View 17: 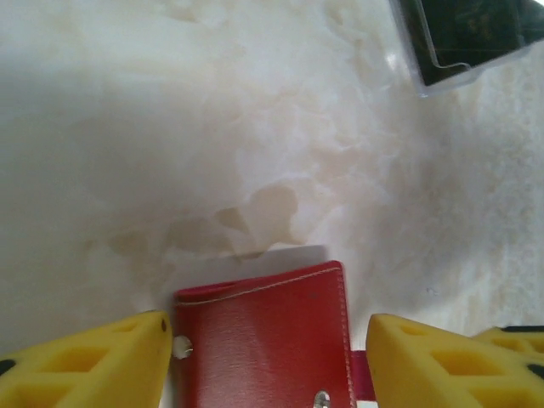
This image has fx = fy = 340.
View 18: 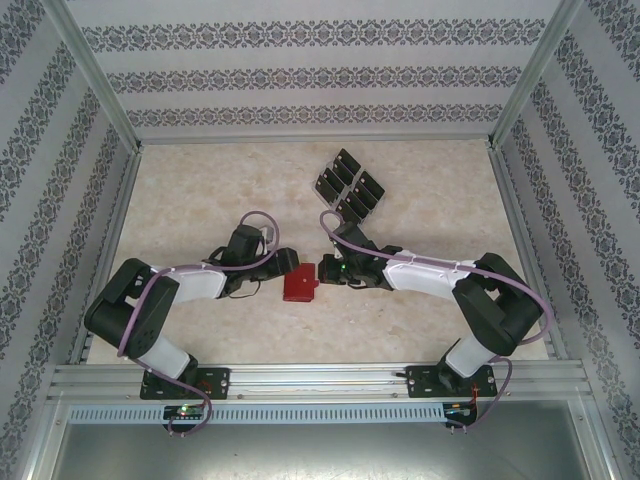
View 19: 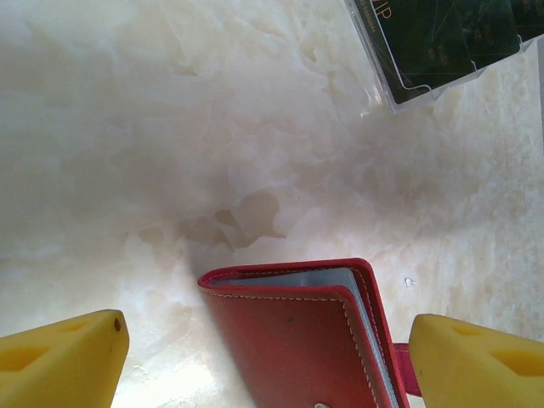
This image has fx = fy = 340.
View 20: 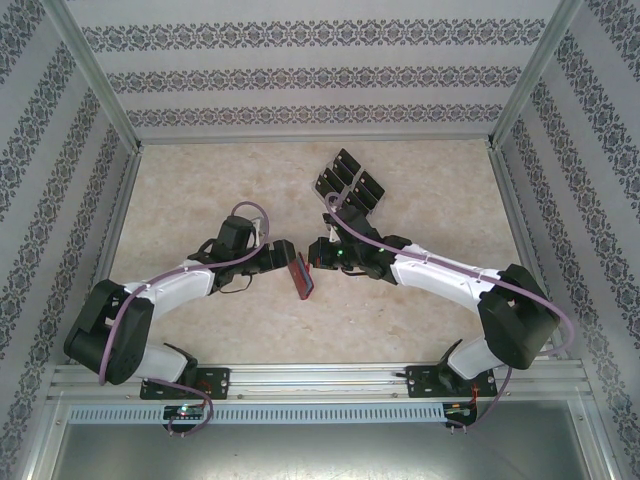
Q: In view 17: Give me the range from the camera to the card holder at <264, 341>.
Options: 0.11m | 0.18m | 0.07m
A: 0.11m
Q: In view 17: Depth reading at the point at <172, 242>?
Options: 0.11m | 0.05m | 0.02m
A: 0.11m
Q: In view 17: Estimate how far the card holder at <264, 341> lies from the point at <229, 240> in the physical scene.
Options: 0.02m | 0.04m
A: 0.04m
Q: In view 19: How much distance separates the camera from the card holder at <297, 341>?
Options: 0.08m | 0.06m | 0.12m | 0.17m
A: 0.12m
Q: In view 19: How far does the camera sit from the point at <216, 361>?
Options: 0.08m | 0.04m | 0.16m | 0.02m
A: 0.16m
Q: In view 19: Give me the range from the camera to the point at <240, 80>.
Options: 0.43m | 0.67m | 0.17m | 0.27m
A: 0.17m
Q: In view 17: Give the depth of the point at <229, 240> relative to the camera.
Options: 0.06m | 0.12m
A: 0.12m
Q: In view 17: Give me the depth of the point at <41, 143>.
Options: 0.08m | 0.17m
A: 0.08m
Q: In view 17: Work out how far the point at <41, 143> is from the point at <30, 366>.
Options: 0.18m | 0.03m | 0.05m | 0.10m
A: 0.05m
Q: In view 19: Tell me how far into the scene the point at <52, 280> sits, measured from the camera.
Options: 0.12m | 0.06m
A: 0.12m
